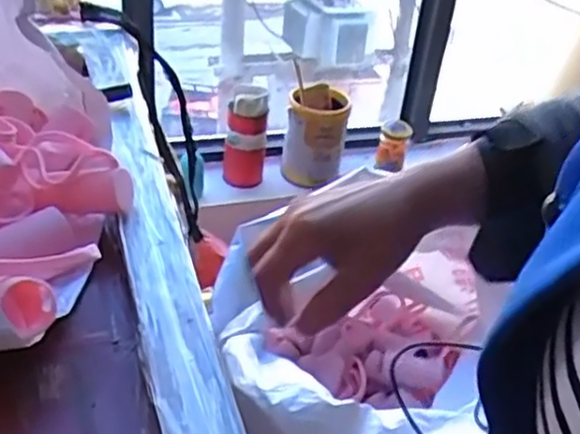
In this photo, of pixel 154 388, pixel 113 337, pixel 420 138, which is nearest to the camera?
pixel 154 388

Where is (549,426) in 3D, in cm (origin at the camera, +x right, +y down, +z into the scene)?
(8.0, 6.4, 21.3)

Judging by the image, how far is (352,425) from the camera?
1.559 feet

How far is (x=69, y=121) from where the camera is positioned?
1.704 ft

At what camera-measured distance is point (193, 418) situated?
13.89 inches

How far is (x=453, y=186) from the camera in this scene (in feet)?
1.284

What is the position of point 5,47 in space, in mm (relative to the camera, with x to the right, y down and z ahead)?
(-218, -130, 533)

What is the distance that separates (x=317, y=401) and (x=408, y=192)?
17.4cm

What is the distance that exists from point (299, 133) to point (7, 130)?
945mm

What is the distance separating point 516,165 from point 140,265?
238mm

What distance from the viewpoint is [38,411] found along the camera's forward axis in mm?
372

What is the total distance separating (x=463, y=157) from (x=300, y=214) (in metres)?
0.099

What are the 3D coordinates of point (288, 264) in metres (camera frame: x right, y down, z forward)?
(-0.001, 0.027, 0.392)

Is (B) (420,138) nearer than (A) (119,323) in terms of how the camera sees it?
No

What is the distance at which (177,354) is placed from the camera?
0.390 metres

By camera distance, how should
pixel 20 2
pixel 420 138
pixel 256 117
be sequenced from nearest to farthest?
pixel 20 2 → pixel 256 117 → pixel 420 138

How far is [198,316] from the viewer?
0.416 m

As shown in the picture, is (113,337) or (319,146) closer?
(113,337)

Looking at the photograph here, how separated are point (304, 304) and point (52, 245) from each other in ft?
0.569

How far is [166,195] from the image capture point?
0.519 meters

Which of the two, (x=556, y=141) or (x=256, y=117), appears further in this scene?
(x=256, y=117)

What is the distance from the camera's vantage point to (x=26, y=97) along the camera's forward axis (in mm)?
559

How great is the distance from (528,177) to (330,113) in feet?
3.236
